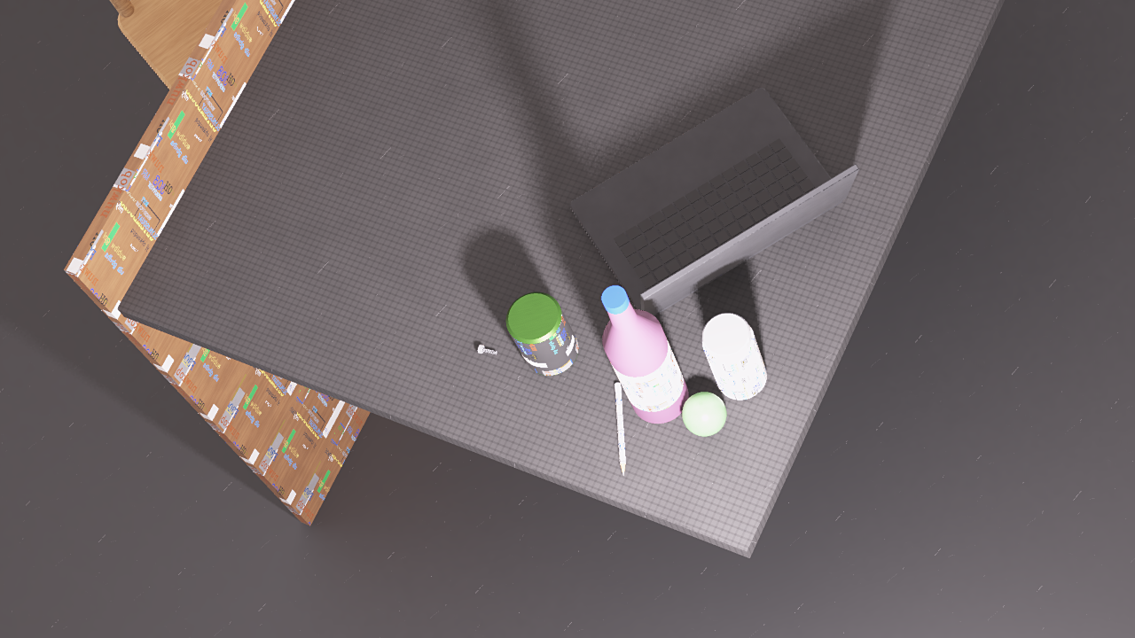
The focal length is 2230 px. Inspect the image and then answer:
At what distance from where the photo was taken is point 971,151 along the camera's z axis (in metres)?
3.939

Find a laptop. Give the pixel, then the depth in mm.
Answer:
(708,202), 2993 mm

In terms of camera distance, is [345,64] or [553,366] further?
[345,64]

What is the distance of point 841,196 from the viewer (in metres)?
2.907

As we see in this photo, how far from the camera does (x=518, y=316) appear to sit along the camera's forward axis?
113.02 inches

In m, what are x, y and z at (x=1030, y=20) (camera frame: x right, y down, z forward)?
(0.838, -0.540, 4.025)

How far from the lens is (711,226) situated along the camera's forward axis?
2976 mm

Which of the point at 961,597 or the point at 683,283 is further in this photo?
the point at 961,597

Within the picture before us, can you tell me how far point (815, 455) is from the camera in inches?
147.95

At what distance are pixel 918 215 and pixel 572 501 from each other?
0.788m

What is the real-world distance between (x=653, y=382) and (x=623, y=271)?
25.2cm

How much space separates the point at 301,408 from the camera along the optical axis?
147.09 inches

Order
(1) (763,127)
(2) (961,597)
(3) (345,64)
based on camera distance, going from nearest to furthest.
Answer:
(1) (763,127)
(3) (345,64)
(2) (961,597)

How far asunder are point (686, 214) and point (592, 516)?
945 millimetres

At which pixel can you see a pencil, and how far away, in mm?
(620,426), 2886 mm

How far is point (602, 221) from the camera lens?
118.77 inches

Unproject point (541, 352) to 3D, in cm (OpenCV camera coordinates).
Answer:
(-3.4, 4.3, 287.8)

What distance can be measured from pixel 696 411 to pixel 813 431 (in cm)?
99.4

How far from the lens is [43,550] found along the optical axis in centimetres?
400.3
